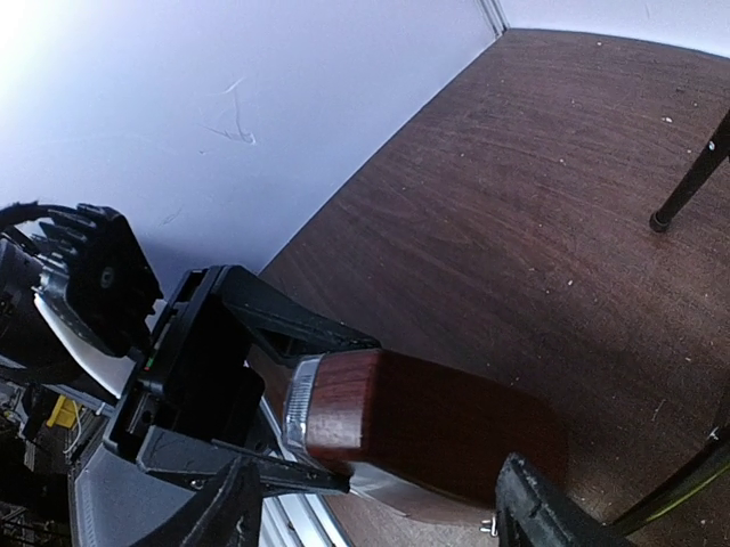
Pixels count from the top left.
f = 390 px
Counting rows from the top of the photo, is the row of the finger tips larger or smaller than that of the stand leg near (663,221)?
Larger

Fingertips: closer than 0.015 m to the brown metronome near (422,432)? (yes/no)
No

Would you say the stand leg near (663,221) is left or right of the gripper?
Right

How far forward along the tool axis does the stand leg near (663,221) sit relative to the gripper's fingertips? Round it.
Approx. 0.18 m

